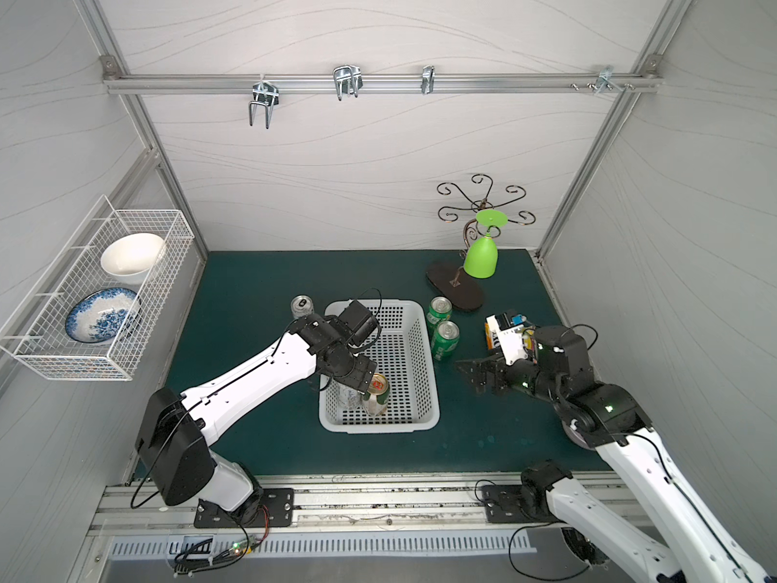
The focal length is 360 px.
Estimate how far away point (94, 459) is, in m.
0.74
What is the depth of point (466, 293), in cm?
112.3
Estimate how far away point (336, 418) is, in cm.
86.4
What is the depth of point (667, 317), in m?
0.79
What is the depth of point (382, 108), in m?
0.89
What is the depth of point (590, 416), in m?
0.48
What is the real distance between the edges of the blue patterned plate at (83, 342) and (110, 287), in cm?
10.4
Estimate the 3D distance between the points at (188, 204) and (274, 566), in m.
0.97
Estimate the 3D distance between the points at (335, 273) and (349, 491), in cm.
62.9
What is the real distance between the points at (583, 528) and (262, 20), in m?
1.13
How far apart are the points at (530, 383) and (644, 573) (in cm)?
27.2
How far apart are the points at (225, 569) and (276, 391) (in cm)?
43.8
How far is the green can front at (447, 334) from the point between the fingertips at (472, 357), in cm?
18.3
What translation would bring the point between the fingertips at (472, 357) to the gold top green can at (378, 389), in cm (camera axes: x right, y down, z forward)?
-19.0, 8.8, 7.2
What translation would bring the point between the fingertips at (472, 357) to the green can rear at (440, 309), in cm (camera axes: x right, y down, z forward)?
-1.4, -8.4, 23.1
